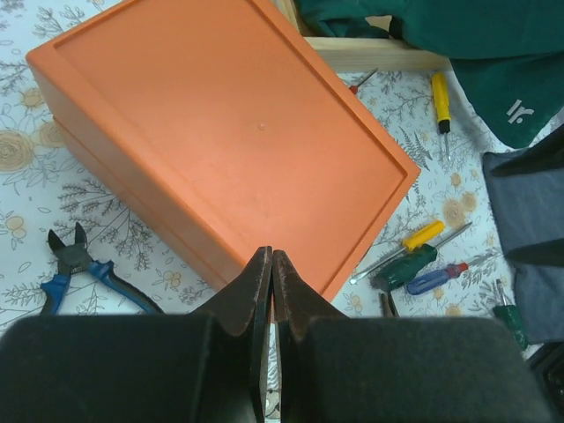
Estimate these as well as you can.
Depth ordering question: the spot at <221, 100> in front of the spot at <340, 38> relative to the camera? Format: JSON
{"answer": true}
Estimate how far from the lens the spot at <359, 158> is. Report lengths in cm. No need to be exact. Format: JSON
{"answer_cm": 26}
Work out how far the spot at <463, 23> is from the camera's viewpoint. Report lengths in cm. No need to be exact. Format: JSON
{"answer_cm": 38}
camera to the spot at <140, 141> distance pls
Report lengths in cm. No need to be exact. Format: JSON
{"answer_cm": 20}
